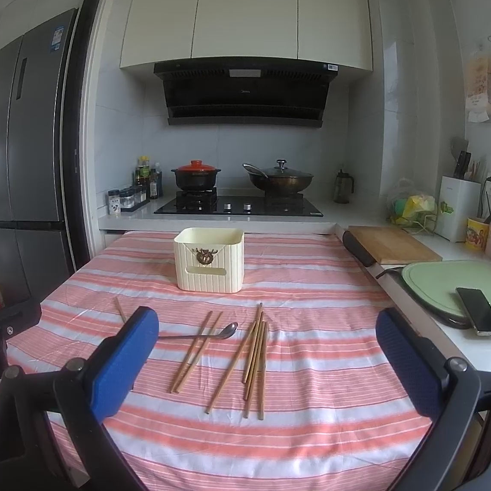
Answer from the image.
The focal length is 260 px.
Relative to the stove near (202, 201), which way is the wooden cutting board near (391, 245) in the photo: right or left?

right

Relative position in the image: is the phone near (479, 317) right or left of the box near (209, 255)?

right

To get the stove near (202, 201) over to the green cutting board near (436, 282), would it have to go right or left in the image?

right

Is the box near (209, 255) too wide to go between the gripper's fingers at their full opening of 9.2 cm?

yes

